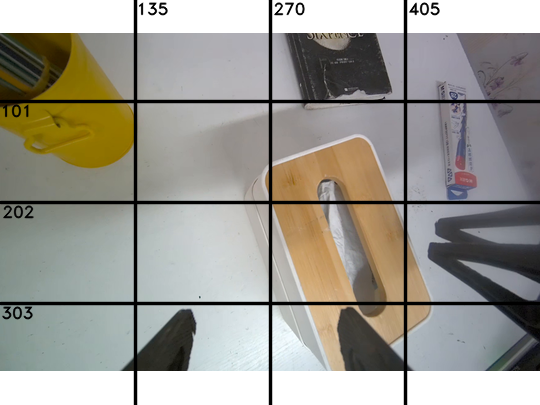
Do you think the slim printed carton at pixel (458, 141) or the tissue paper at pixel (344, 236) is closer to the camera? the tissue paper
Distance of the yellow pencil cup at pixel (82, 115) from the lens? 16.4 centimetres or so.
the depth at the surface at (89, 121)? Somewhere near 17.3 centimetres.
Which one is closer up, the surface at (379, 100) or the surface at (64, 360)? The surface at (64, 360) is closer to the camera.
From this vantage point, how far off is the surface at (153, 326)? The surface at (153, 326) sits about 22.4 centimetres away.
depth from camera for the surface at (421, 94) Its depth is about 37.9 centimetres.
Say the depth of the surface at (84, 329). Roughly 21.0 centimetres from the viewpoint.
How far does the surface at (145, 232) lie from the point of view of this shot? Approximately 23.6 centimetres.
